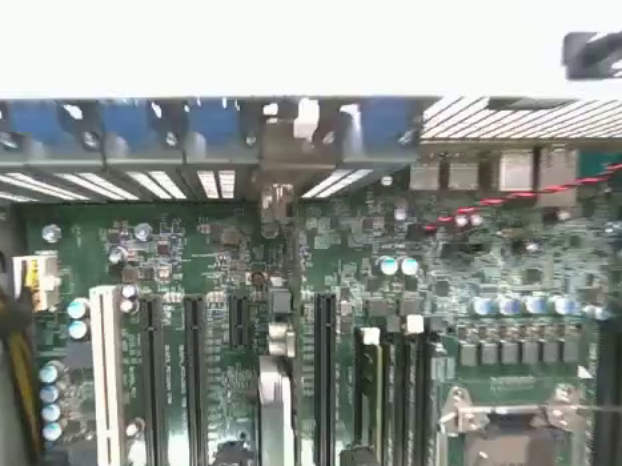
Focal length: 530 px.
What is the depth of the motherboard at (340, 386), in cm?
25.9
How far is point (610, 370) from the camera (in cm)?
26.3
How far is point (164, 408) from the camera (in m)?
0.250
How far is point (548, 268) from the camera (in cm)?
25.6
